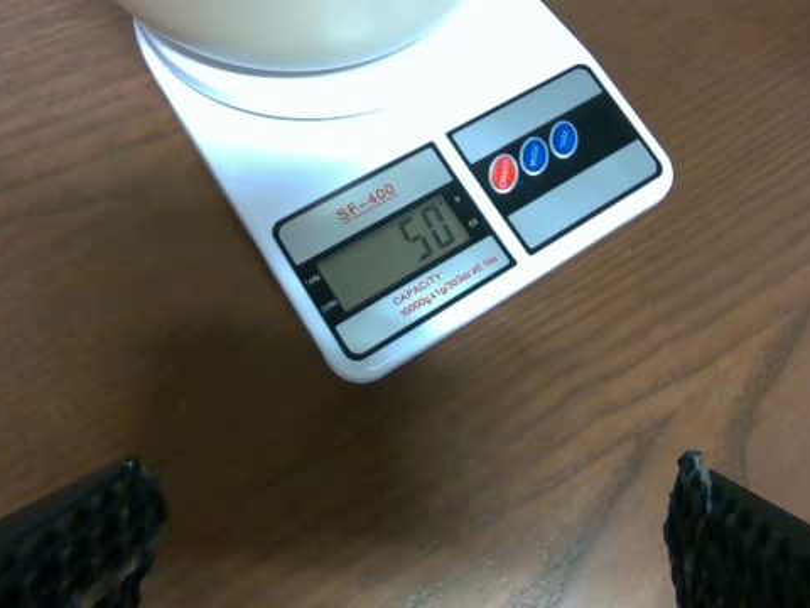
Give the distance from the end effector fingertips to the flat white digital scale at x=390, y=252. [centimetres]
10.7
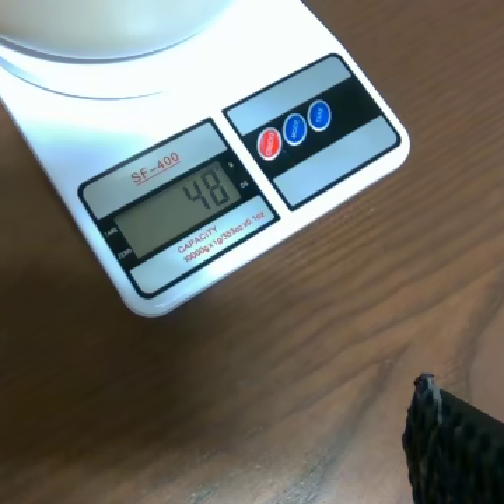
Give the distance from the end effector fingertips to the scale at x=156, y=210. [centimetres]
10.6
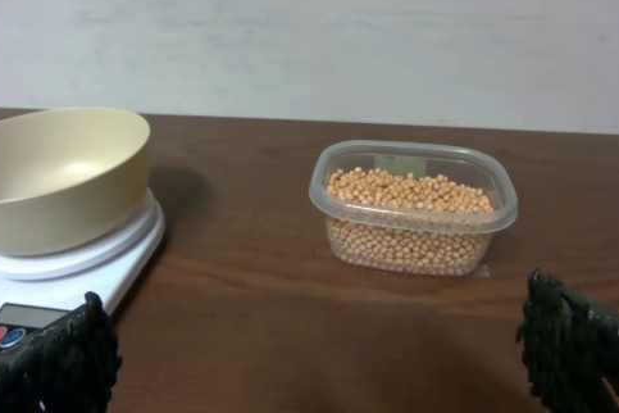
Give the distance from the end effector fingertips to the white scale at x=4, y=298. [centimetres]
30.6
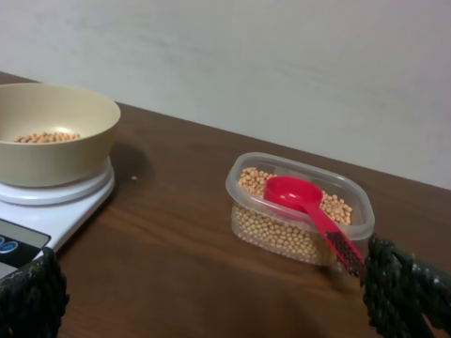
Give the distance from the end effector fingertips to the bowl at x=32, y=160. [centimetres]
24.4
